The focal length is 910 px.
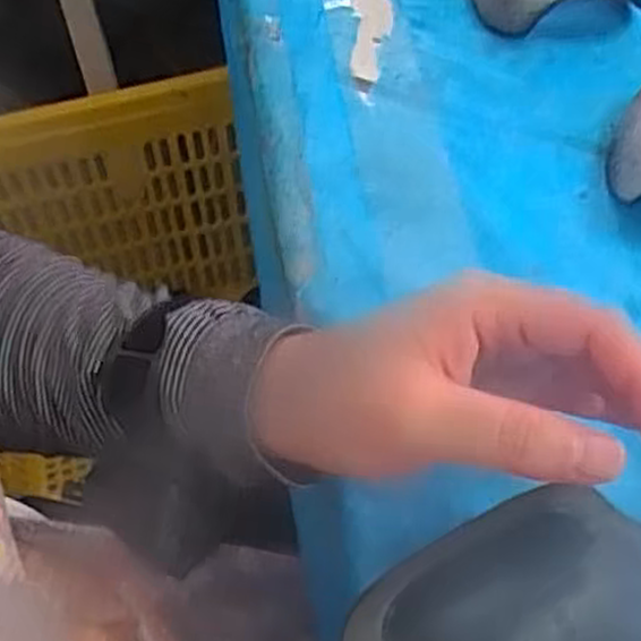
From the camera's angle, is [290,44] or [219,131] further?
[219,131]

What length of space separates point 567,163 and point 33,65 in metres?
0.953

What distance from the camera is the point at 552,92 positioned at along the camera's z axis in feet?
1.615

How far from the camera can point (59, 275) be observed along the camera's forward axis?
40.0cm

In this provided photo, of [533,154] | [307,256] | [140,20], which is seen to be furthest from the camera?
[140,20]

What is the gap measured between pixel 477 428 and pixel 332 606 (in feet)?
1.172

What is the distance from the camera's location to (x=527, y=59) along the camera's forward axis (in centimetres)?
51.2

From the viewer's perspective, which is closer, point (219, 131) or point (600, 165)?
point (600, 165)

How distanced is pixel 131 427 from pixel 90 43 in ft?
2.542

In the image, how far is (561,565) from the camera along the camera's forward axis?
33.1 cm

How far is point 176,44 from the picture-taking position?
1.572 metres

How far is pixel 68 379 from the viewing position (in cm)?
37.2

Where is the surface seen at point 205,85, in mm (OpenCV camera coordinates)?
(-134, -273, 1039)

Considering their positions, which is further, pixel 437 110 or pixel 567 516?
pixel 437 110

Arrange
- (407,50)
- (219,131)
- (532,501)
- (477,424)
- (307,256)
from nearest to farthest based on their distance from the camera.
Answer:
(477,424), (532,501), (307,256), (407,50), (219,131)

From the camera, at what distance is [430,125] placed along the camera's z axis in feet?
1.618

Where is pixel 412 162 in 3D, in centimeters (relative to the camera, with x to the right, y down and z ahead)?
(4.8, -8.3, 47.8)

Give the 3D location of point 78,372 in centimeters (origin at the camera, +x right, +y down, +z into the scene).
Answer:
(-9.9, 2.1, 36.6)

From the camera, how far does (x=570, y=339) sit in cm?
27.4

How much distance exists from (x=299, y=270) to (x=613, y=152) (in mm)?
173

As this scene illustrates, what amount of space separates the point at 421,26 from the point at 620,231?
181 mm

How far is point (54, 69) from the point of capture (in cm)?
121.9

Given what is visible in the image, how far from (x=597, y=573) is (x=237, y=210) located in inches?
37.01
